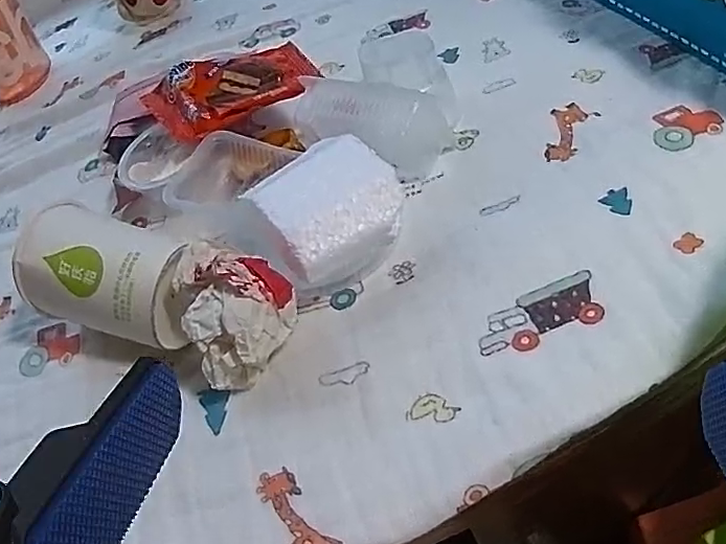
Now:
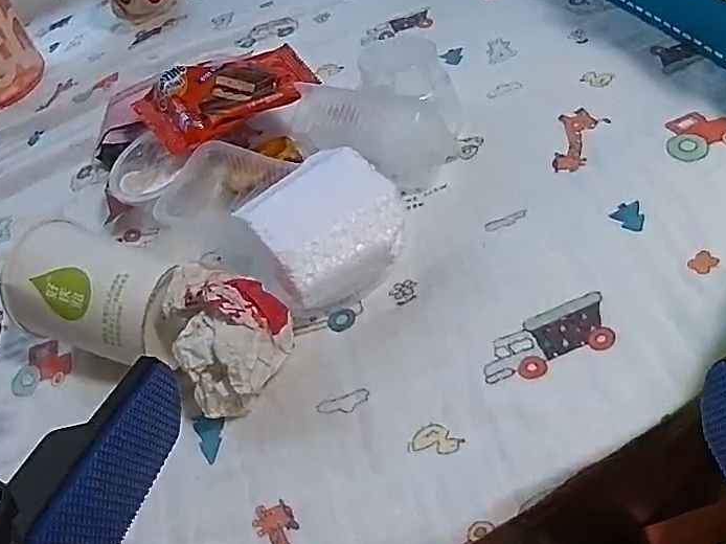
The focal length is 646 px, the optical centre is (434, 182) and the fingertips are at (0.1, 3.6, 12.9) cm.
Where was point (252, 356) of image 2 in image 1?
[258, 327]
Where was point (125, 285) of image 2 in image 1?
[135, 262]
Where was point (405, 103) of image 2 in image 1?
[404, 94]
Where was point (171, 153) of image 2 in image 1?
[179, 143]
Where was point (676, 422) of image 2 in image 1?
[664, 396]
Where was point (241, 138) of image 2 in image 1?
[246, 130]
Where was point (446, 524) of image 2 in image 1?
[442, 488]
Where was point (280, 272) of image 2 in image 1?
[286, 249]
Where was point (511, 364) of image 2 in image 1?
[504, 337]
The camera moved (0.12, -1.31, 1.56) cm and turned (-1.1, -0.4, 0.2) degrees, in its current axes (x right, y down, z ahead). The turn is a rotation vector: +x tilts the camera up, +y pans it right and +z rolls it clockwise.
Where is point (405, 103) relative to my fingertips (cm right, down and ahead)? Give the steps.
Same point in image 1: (404, 94)
Lens distortion: small
Corrected for the turn = (404, 94) rotated by (1.1, 0.4, -0.2) degrees = (408, 81)
Shift in y = 81 − 103 = -22 px
Pixels from centre = 81 − 182 = -101 px
Depth = (focal length × move down − pixels from centre × move ahead) / shift = (646 × (-1.31) − (-101) × 1.56) / (-22) = (-846.26 − (-157.56)) / (-22) = -688.7 / (-22) = 31.3 cm
Right of the camera = (x − centre x) × depth / focal length = (405 − 434) × 31.3 / 646 = -1.4 cm
Down from the camera = (y − centre y) × depth / focal length = (103 − 182) × 31.3 / 646 = -3.8 cm
From the fingertips = (right, down, depth) − fingertips = (-1.4, -3.8, 31.3) − (0.1, 3.6, 12.9) = (-1.5, -7.4, 18.4) cm
If I closed now, would that point be between the fingertips? no
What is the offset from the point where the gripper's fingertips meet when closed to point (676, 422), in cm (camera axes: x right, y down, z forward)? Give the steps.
Same point in image 1: (664, 396)
Lens distortion: too large to triangulate
Depth by eye ≈ 22.9 cm
Right of the camera ≈ 9.5 cm
Down from the camera ≈ 9.4 cm
From the fingertips = (right, down, depth) − fingertips = (9.5, 9.4, 22.9) − (0.1, 3.6, 12.9) = (9.4, 5.8, 10.0) cm
If I closed now, would that point be between the fingertips? no
